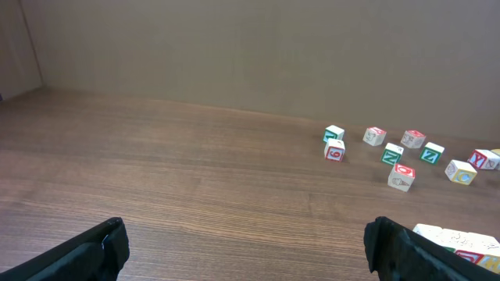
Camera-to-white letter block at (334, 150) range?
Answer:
46.2 centimeters
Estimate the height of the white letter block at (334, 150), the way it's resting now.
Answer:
2.8 centimeters
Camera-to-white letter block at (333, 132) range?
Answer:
50.8 centimeters
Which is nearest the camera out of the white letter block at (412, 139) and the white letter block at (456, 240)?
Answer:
The white letter block at (456, 240)
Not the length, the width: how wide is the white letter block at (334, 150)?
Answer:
3.7 centimeters
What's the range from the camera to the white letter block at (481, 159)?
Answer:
49.9 centimeters
